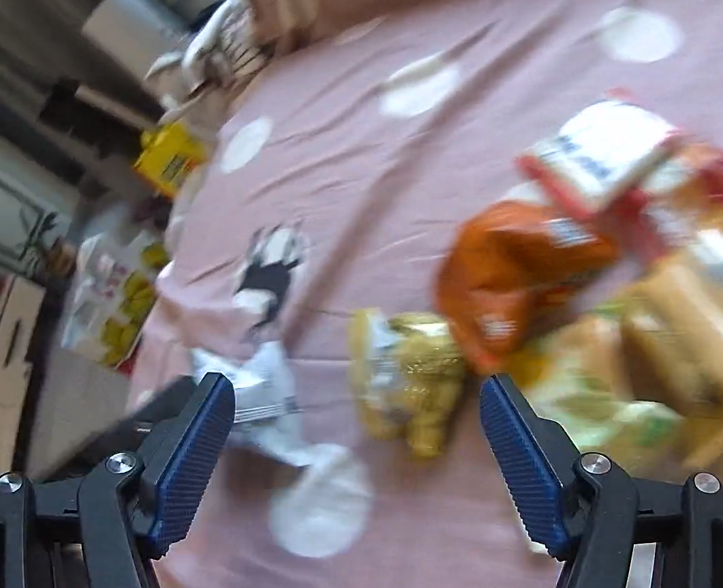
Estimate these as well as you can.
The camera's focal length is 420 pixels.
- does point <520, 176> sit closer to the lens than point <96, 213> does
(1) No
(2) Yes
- 2
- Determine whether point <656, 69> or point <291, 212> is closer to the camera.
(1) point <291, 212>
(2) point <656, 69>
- 2
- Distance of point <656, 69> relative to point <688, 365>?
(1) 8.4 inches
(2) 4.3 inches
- 1
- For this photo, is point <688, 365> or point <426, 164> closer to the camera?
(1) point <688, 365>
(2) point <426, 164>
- 1
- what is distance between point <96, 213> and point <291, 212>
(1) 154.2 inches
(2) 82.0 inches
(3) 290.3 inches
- 2
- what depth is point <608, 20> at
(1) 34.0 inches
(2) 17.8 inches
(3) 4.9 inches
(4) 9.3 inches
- 4
